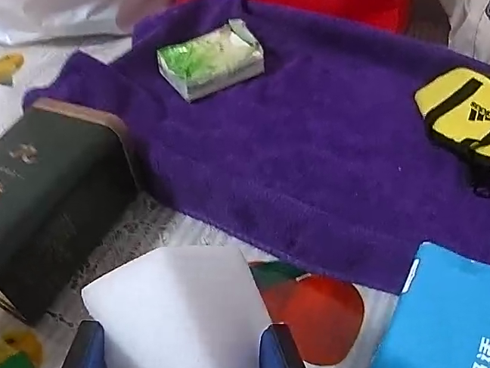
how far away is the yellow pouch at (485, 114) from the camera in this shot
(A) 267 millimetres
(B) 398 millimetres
A
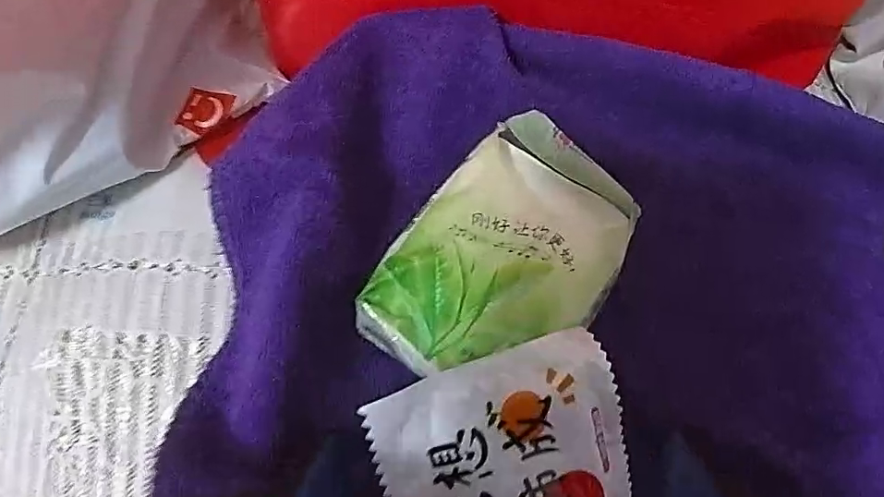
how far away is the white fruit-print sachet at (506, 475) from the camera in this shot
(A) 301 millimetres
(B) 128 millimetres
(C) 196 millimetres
B
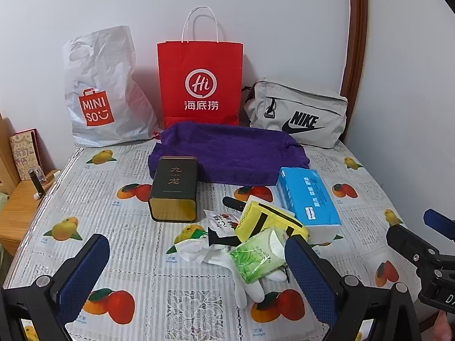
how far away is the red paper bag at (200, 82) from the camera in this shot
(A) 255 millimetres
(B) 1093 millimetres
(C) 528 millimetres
C
